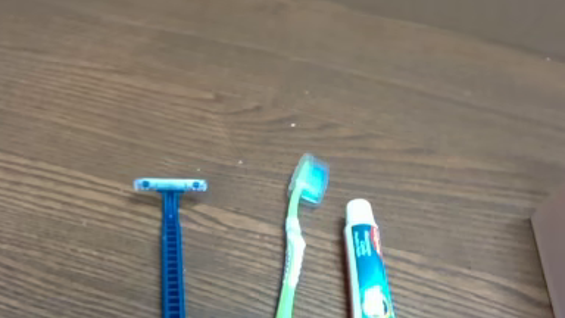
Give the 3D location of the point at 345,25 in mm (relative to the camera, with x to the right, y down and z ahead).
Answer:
(69, -147, 544)

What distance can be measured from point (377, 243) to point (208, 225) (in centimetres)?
10.4

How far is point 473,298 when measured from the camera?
0.292 metres

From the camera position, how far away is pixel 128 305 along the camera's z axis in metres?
0.240

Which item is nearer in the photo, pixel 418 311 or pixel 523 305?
pixel 418 311

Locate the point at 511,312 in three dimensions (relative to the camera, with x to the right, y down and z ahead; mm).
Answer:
(139, 94, 290)

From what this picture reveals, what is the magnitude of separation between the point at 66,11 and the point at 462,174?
0.383 meters

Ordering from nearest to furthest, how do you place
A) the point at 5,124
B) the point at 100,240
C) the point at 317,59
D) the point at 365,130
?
the point at 100,240, the point at 5,124, the point at 365,130, the point at 317,59

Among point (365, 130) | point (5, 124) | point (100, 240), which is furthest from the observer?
point (365, 130)

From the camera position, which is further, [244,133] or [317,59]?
[317,59]

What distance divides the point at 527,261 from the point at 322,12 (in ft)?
1.158

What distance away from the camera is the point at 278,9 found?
543 millimetres

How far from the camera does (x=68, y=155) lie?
31.1cm

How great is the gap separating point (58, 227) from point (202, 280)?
0.089m

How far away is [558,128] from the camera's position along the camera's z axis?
1.542 ft

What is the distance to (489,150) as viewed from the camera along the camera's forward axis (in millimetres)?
417

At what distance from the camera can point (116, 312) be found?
0.236 m

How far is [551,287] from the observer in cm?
30.7

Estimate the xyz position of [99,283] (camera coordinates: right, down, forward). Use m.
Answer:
(-0.097, 0.066, 0.246)

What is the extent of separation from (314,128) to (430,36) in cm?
26.0

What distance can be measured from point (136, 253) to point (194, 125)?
0.125m

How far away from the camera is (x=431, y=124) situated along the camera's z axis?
0.429 m

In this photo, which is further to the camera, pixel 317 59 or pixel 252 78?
pixel 317 59
